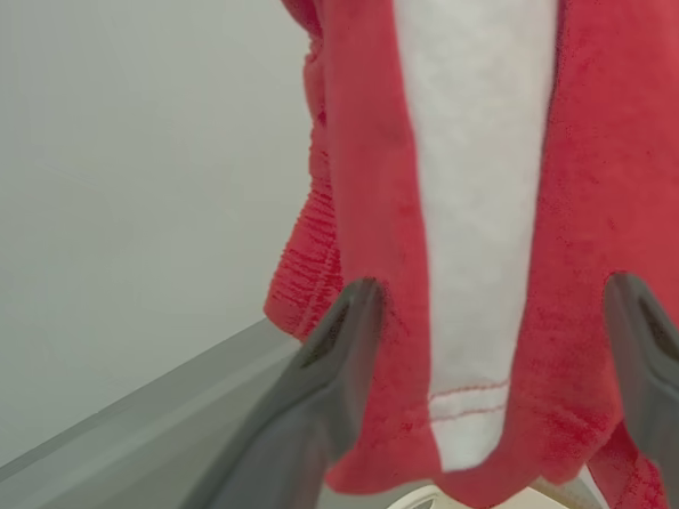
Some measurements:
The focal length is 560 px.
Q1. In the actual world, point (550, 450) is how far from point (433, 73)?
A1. ~0.093 meters

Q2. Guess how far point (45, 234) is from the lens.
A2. ~0.708 meters

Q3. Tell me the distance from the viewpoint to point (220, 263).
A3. ~0.813 meters

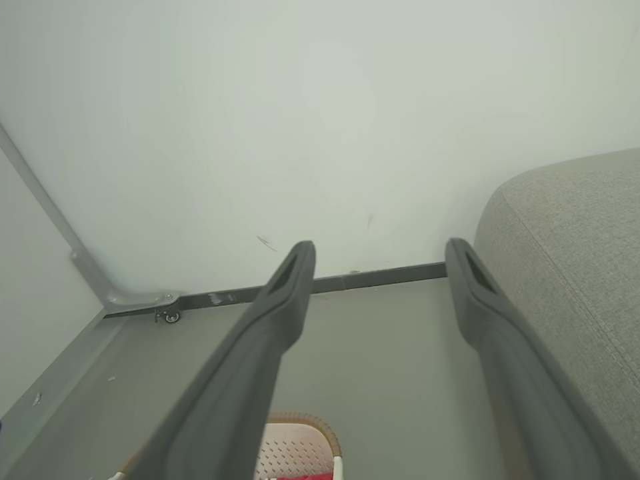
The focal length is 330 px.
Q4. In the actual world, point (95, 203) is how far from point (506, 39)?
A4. ~0.969 meters

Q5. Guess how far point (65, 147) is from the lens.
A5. ~0.823 meters

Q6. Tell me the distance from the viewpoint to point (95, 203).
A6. ~0.886 meters

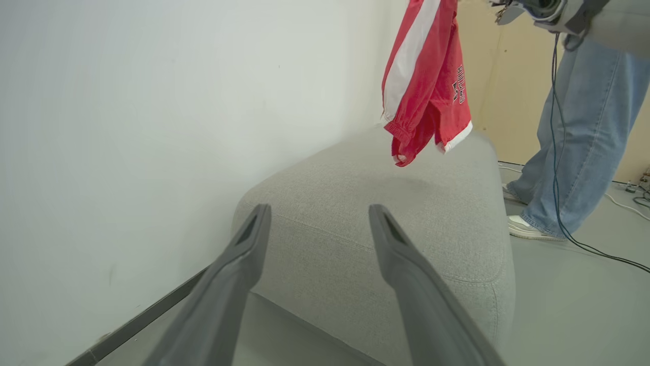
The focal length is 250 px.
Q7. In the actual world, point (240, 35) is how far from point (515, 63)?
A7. ~1.758 meters

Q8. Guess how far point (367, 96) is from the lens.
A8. ~1.477 meters

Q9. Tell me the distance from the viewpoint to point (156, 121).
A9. ~0.547 meters

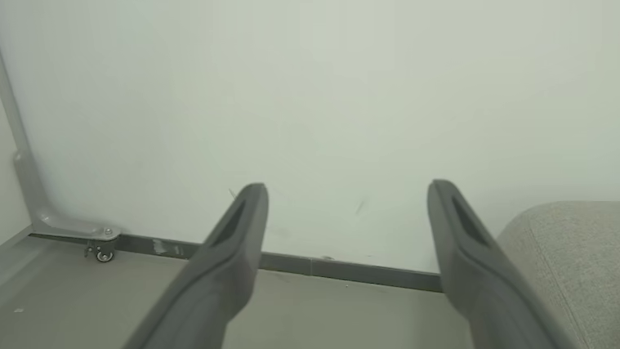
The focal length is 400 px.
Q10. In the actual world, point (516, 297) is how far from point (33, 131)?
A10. ~1.090 meters

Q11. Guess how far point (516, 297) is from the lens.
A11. ~0.071 meters

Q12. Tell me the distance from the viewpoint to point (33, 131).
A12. ~0.932 meters

